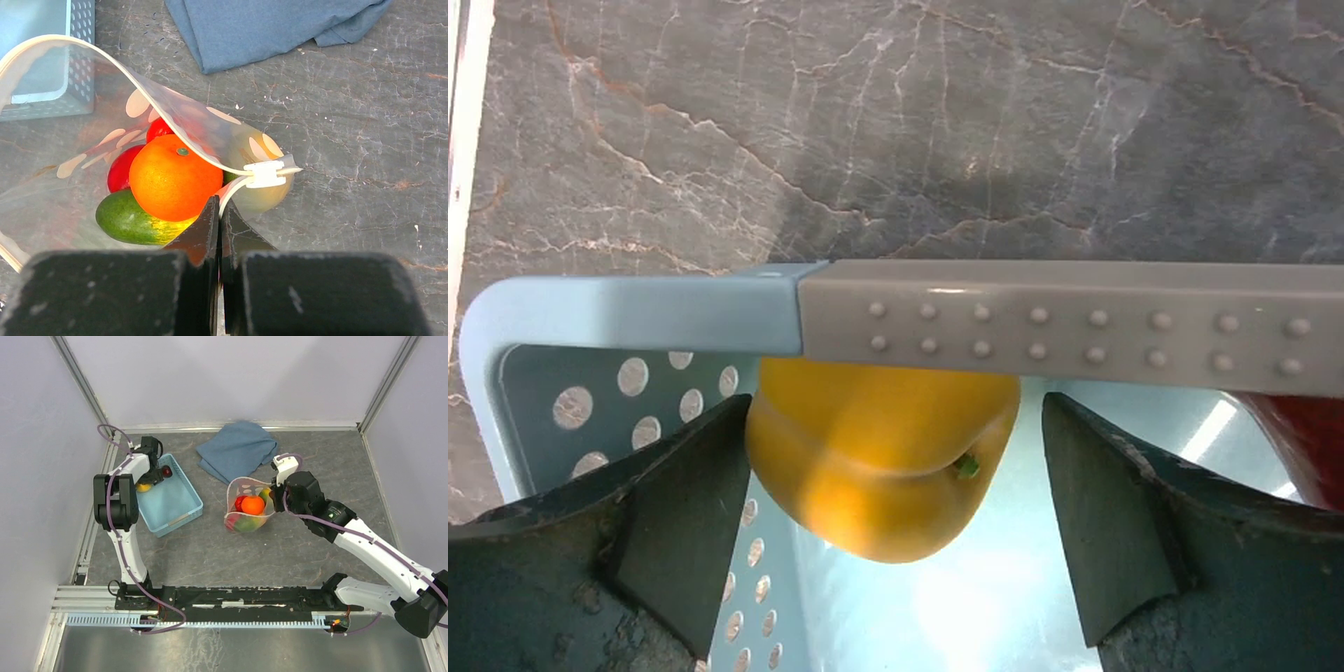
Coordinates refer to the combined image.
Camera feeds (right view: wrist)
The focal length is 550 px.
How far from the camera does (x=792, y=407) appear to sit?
0.109m

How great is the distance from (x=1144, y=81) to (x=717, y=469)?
12.5cm

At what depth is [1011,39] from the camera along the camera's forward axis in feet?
0.404

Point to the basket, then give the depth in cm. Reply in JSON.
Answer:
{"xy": [632, 313], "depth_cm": 7.5}

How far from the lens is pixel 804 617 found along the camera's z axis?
0.659ft

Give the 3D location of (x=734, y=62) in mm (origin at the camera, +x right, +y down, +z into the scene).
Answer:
(-45, -72, 142)

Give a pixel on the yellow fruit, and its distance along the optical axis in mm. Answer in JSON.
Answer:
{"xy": [870, 469], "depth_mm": 105}

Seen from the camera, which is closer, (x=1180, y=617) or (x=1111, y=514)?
(x=1180, y=617)

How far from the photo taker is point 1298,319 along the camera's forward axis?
0.053 m

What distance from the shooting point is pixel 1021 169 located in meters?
0.132

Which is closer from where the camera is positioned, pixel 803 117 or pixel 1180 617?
pixel 1180 617

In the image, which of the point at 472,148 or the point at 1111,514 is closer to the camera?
the point at 1111,514

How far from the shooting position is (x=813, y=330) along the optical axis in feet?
0.222

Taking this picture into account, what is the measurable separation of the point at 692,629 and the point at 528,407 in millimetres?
51

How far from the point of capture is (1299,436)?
0.101 metres

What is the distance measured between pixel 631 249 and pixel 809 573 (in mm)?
126

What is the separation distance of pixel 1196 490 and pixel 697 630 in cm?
9.3

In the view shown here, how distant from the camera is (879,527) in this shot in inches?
4.32

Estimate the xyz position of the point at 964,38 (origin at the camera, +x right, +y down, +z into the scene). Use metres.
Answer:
(0.014, -0.069, 0.126)
